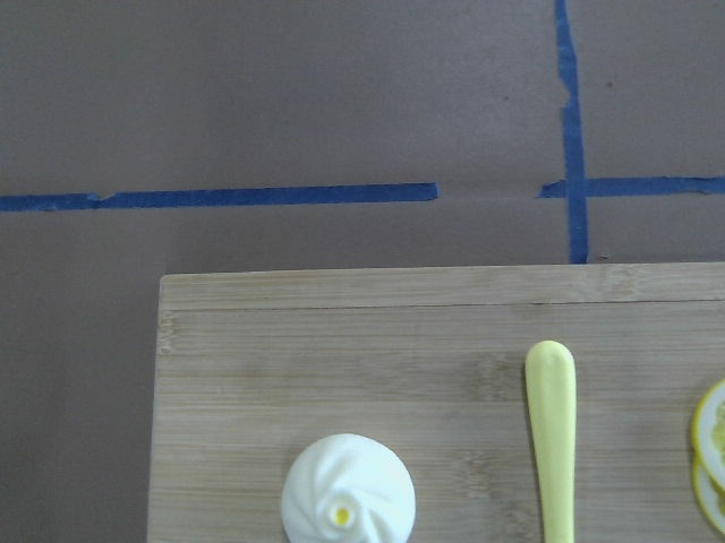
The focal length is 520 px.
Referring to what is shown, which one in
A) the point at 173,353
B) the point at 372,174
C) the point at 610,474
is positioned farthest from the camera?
the point at 372,174

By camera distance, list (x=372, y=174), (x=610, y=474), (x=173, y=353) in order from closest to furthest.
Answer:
(x=610, y=474) → (x=173, y=353) → (x=372, y=174)

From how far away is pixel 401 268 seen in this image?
265 millimetres

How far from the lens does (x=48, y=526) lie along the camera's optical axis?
0.909ft

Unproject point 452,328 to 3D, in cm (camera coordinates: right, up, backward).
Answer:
(4.3, -2.9, -25.7)

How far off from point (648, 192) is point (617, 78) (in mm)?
66

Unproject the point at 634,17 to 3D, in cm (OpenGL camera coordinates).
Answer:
(15.0, 14.0, -28.9)

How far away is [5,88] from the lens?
32.1cm

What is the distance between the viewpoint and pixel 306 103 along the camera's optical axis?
0.30 m

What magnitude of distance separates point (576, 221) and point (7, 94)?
0.34 meters

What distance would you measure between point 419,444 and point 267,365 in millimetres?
84

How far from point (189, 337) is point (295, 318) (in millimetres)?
56

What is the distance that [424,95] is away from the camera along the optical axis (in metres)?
0.29

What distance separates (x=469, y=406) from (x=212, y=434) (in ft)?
0.42

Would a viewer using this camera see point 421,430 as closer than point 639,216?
Yes

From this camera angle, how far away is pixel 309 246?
0.29 m

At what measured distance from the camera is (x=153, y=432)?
265 mm

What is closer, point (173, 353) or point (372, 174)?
point (173, 353)

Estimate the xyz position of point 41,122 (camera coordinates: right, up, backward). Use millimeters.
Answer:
(-195, 89, -315)

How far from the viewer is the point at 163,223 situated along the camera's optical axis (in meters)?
0.30

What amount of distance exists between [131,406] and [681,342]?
279 millimetres

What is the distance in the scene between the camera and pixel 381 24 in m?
0.30
